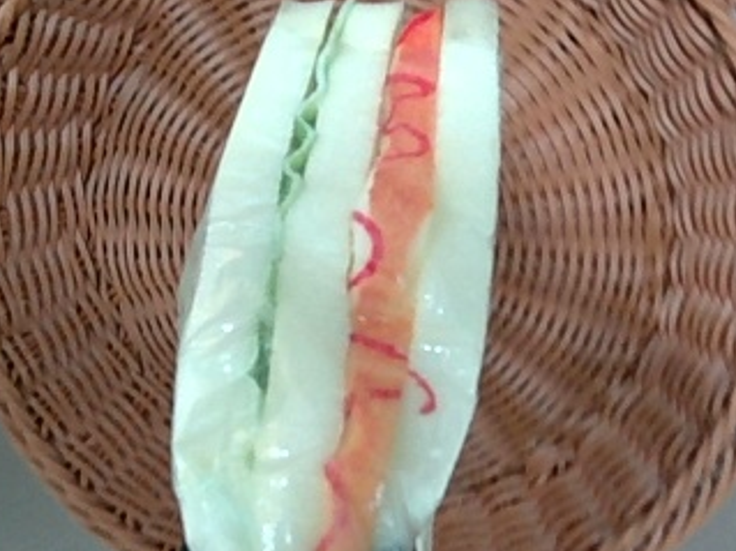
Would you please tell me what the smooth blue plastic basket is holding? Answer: The basket is actually brown and woven rather than smooth blue plastic, and it is holding a wrapped sandwich.
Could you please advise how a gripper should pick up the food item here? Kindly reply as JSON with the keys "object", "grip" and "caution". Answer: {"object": "wrapped sandwich", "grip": "close gently on the two outer bread faces", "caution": "avoid squeezing hard, as the bread is soft and the wrapper could tear"}
What's the range from the camera to the sandwich at pixel (338, 356)? Roughly is fine. Answer: ~6 inches
Give me the range from the camera to the basket at pixel (649, 146). Roughly is fine. Answer: ~12 inches
What distance separates the sandwich at pixel (338, 356) from the basket at pixel (649, 146)? Roughly is fine. Answer: ~8 inches
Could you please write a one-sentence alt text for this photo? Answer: A sandwich with green and orange-red fillings, in a clear wrapper, lies in a woven brown basket.
